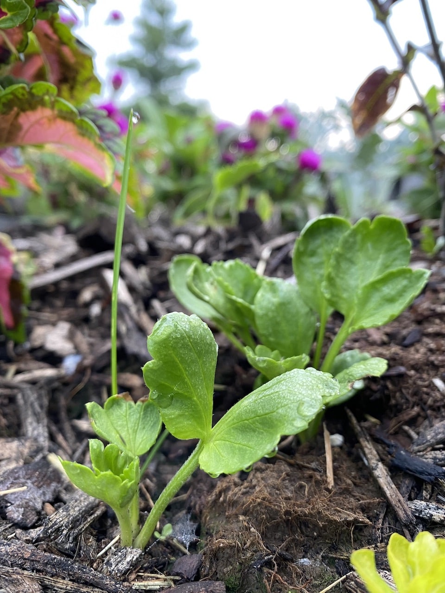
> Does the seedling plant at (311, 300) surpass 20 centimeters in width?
No
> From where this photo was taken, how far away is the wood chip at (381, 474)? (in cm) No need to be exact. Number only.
14
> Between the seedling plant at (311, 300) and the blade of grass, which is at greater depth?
seedling plant
